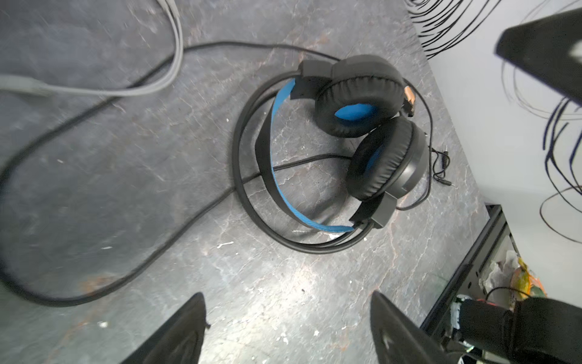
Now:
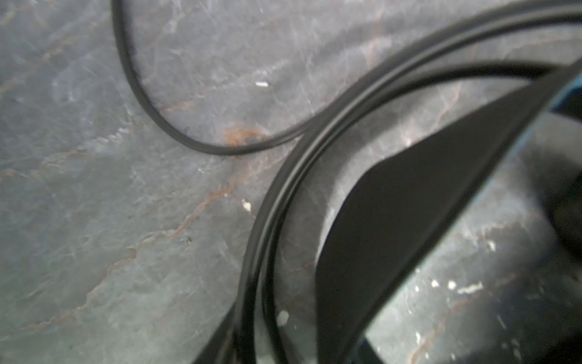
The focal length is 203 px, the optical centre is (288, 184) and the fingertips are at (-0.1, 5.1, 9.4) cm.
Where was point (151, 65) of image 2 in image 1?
[14, 259]
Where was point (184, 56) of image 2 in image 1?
[42, 246]
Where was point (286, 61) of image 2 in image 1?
[122, 230]
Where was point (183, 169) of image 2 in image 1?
[47, 319]
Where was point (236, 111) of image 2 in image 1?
[89, 268]
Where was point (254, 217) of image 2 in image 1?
[110, 329]
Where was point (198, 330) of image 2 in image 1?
out of view
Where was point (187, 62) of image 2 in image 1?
[45, 249]
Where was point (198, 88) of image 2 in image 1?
[57, 263]
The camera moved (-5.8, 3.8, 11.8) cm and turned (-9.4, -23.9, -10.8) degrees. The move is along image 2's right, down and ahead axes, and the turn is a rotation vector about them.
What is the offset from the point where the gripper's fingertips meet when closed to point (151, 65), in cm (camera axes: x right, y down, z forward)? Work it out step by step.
Same point in image 1: (14, 259)
Lens distortion: small, but non-square pixels can throw off triangulation
Depth by eye ≈ 9.1 cm
Right of the camera ≈ -6.1 cm
Down from the camera ≈ -5.0 cm
From the fingertips = (right, down, depth) - fingertips = (-6.1, -5.0, 9.1) - (-0.1, 5.1, 9.4) = (-6.0, -10.1, -0.3) cm
Between the fingers? no
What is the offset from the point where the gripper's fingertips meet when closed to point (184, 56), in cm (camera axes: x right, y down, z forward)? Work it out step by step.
Same point in image 1: (42, 246)
Lens distortion: small, but non-square pixels can throw off triangulation
Depth by eye ≈ 9.1 cm
Right of the camera ≈ -4.7 cm
Down from the camera ≈ -5.4 cm
From the fingertips = (right, down, depth) - fingertips = (-4.7, -5.4, 9.1) - (-0.1, 5.1, 9.4) = (-4.6, -10.5, -0.3) cm
Between the fingers? no
